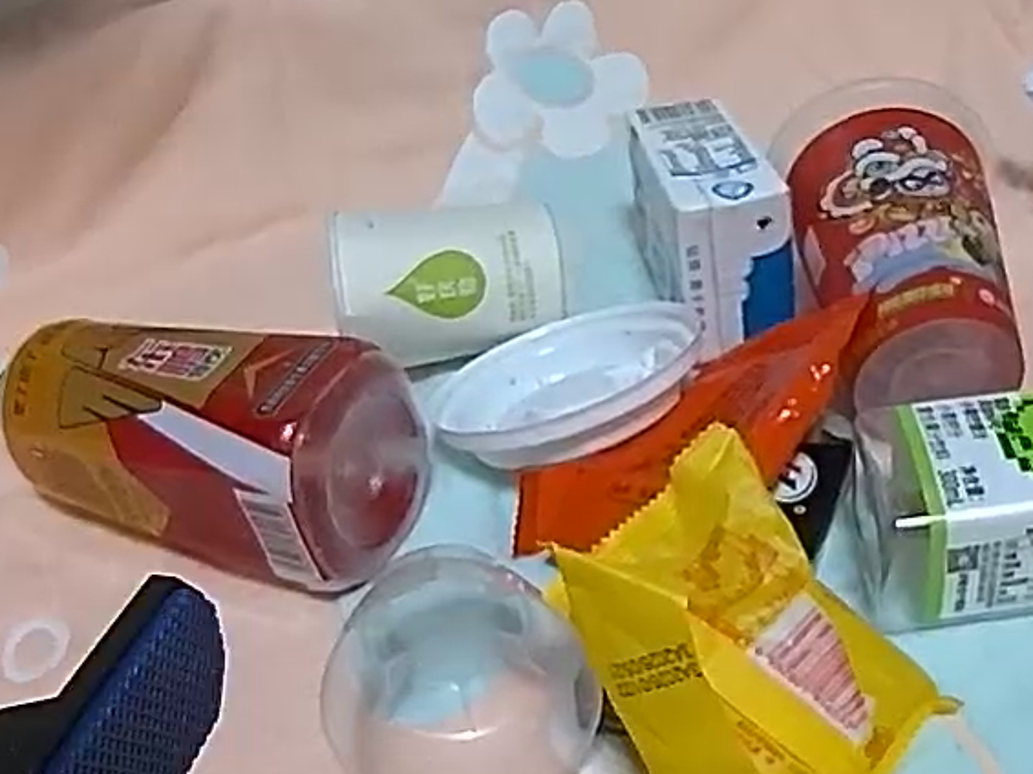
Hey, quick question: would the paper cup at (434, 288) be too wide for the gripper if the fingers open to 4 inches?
No
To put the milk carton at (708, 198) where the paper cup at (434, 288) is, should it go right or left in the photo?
Left
